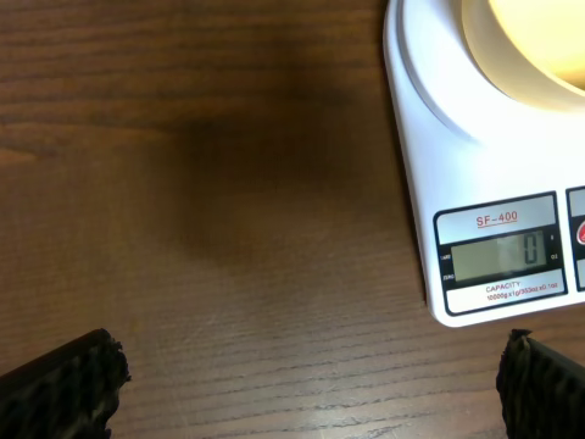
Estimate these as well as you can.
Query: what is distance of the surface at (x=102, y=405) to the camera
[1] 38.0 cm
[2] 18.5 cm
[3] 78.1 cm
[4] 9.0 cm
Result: [4] 9.0 cm
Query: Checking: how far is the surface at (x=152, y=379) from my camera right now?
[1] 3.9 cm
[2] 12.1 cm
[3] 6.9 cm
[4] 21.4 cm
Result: [4] 21.4 cm
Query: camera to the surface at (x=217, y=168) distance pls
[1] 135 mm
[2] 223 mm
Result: [2] 223 mm
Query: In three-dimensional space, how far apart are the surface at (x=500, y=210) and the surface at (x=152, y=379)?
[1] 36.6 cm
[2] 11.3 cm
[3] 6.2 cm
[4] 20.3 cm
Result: [4] 20.3 cm
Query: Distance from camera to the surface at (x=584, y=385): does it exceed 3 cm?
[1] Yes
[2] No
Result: [1] Yes
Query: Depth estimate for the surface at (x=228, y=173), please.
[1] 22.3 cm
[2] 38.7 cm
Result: [1] 22.3 cm
